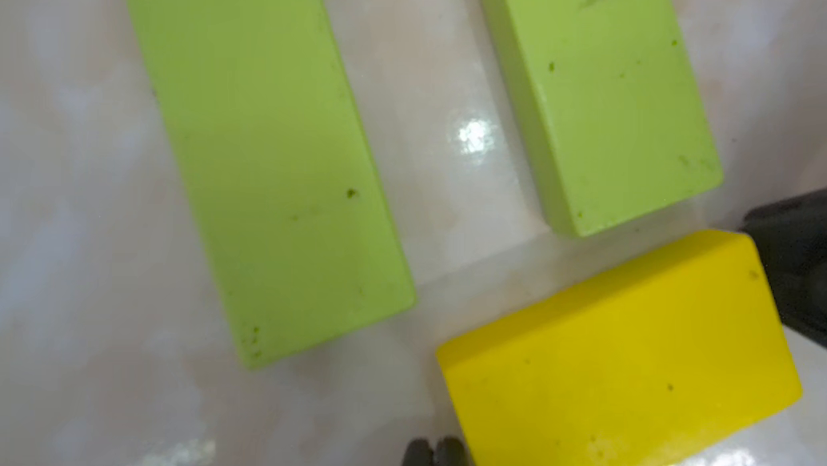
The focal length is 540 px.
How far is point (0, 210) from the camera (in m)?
0.09
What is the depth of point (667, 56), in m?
0.10
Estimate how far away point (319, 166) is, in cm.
8.7
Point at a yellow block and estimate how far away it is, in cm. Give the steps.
Position in the image: (607, 381)
Opposite edges: (469, 447), (776, 311)
Size in pixels = √((776 − 469)² + (447 − 311)²) = 336 px
Real size ≈ 5.6 cm
Distance from the camera = focal length × real size / size in pixels = 540 × 5.6 / 336 = 9.0 cm
